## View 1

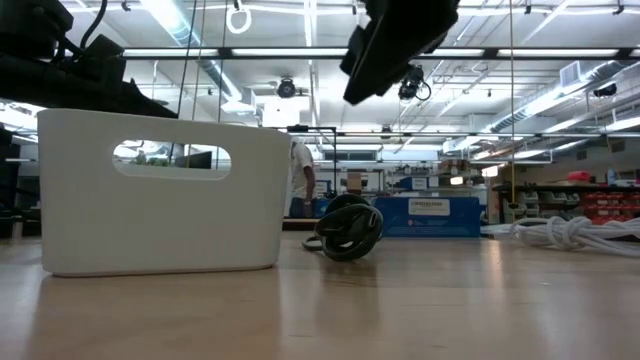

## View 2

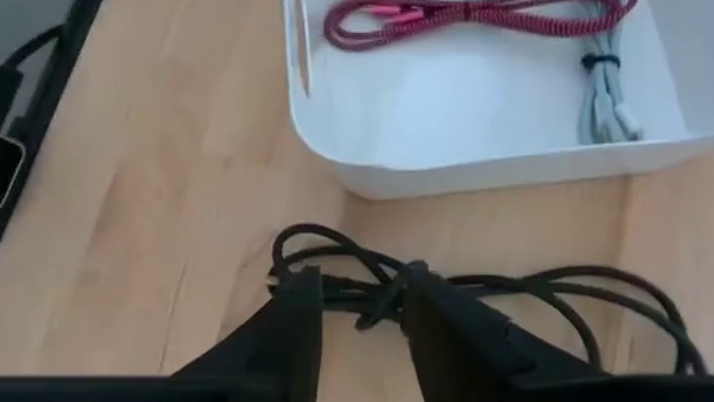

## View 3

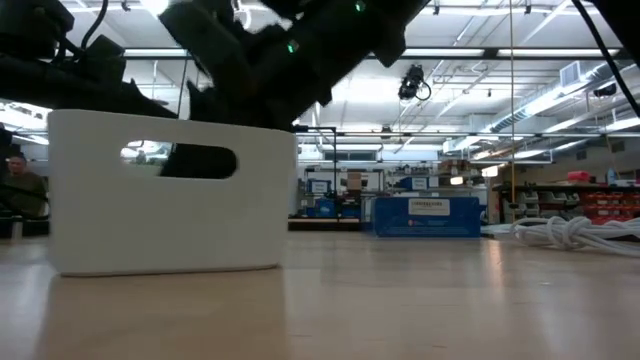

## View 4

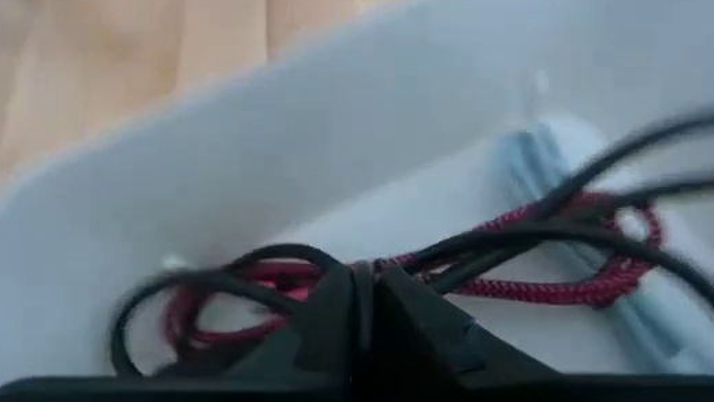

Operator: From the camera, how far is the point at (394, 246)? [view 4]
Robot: 16.1 cm.
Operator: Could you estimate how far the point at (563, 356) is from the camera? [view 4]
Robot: 14.1 cm.
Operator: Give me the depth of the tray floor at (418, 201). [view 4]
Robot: 16.9 cm.
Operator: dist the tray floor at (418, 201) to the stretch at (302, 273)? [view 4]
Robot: 5.4 cm.
